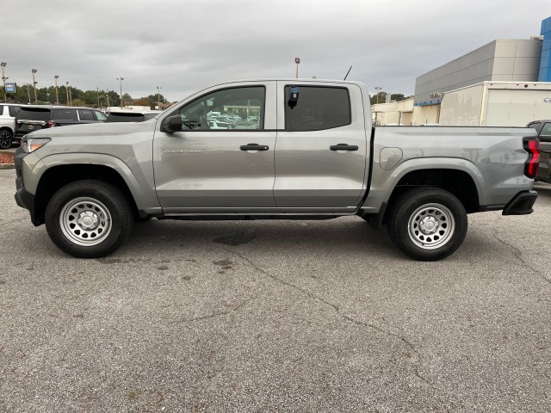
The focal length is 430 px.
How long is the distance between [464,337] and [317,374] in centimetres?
122

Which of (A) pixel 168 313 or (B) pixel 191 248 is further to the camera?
(B) pixel 191 248

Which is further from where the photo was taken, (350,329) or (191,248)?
(191,248)

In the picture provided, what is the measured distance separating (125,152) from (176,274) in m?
1.39

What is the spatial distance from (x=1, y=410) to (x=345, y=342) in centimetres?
210

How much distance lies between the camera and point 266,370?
8.89ft

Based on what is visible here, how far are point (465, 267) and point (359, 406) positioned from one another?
9.39ft

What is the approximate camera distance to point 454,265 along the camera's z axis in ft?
15.6

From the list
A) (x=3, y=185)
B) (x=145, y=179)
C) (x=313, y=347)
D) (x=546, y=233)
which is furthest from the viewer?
(x=3, y=185)

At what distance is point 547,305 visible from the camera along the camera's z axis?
373 centimetres

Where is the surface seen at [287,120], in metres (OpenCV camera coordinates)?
(0.13, -0.93, 4.63)

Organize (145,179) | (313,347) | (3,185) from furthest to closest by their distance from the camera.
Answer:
1. (3,185)
2. (145,179)
3. (313,347)

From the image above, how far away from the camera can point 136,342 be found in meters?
3.00

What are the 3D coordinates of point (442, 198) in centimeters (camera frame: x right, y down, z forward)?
(183, -9, 471)

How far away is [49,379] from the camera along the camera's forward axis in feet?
8.42

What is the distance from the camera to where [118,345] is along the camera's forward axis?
9.73ft

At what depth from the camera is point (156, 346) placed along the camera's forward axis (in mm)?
2965

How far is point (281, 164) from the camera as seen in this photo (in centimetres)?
460

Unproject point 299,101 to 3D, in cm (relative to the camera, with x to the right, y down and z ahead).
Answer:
(26, -115, 469)

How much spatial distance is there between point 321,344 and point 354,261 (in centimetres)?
193

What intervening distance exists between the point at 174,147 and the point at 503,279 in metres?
3.63

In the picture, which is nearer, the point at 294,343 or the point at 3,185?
the point at 294,343

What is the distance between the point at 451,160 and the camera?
4594mm
